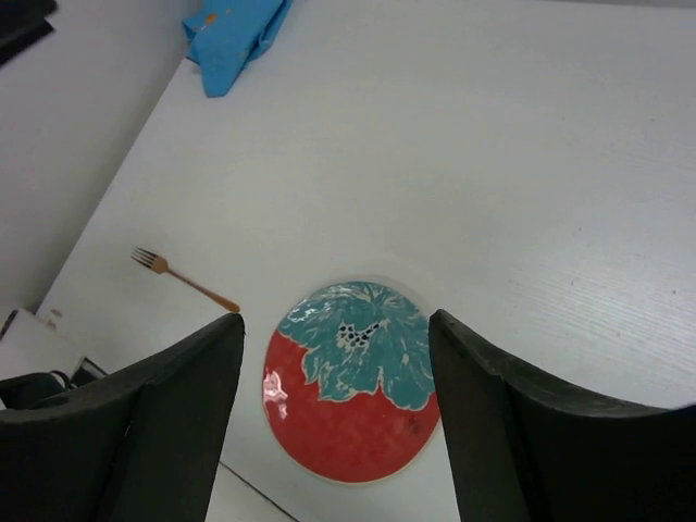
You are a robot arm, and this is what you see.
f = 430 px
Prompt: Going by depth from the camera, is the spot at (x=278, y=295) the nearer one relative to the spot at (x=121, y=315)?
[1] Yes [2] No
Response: 1

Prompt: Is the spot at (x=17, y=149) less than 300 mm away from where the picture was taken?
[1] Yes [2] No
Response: 2

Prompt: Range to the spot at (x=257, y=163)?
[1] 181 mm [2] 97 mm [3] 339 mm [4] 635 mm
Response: 4

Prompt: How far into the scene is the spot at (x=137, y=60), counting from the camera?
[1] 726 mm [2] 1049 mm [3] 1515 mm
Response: 1

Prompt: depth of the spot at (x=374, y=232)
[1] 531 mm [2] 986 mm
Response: 1

